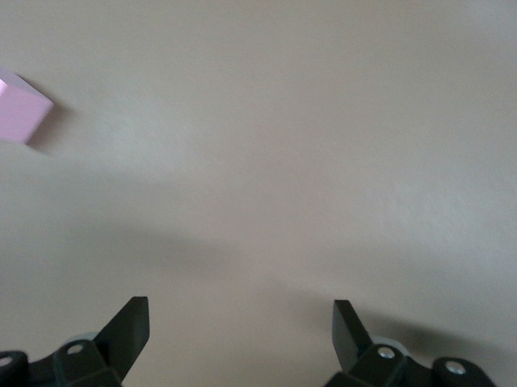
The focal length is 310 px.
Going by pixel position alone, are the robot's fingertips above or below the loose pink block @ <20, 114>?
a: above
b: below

b: below

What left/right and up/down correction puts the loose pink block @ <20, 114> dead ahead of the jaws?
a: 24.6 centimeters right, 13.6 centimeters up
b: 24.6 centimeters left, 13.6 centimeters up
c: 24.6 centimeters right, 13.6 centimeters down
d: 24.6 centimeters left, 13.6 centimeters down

b: 24.6 centimeters left, 13.6 centimeters up

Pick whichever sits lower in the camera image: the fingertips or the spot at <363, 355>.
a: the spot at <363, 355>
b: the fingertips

a: the spot at <363, 355>

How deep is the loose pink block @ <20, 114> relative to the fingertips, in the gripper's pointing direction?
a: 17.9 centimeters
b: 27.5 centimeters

a: 17.9 centimeters

